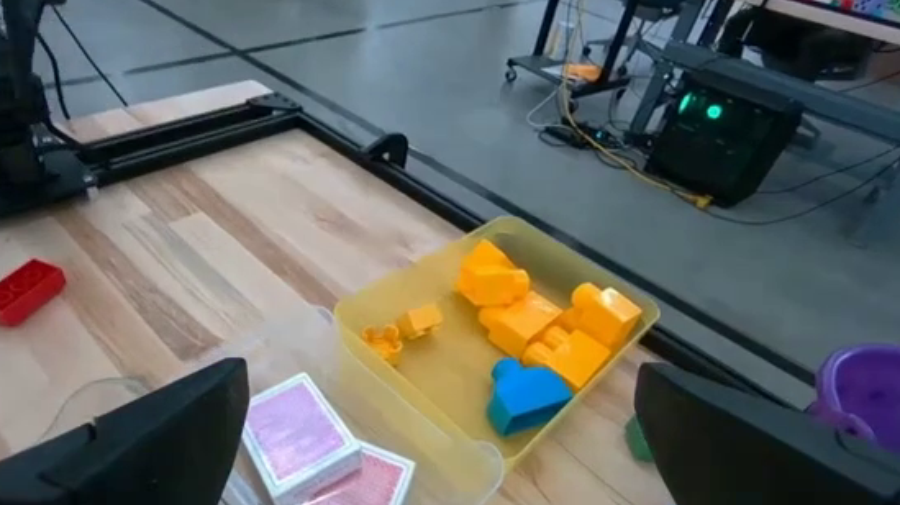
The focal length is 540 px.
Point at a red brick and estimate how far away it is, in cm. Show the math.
Position in the image: (20, 292)
Opposite edges: (8, 276), (35, 311)
Size in the image = √((35 − 8)² + (311 − 276)²) = 44 px
True size ≈ 4.1 cm
Depth = focal length × true size / size in the image = 540 × 4.1 / 44 = 50.3 cm
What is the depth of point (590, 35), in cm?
360.8
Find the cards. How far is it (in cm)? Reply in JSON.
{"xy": [299, 435], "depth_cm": 37.8}
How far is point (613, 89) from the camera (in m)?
3.481
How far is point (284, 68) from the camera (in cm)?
322.0
